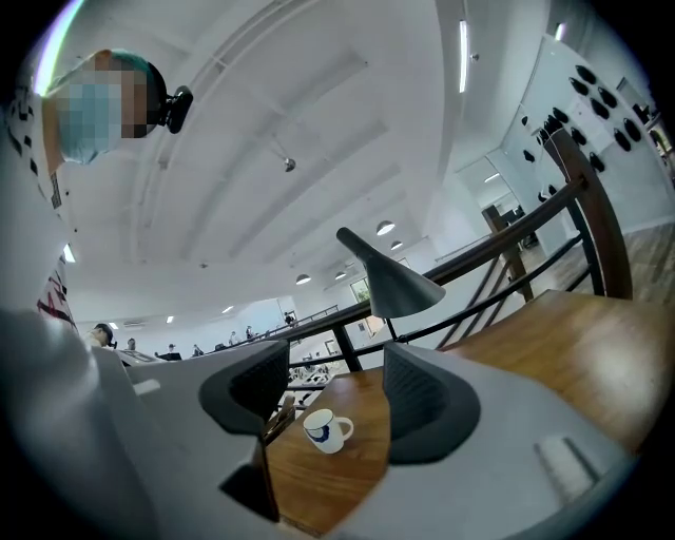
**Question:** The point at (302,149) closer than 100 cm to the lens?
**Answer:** No

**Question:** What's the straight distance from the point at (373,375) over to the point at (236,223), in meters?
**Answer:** 4.132 m

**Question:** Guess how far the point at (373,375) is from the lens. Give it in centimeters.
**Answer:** 60.3 cm

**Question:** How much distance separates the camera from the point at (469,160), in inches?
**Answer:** 94.0 in

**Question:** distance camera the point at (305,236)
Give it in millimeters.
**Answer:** 5192 mm

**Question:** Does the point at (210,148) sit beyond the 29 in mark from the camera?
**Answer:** Yes

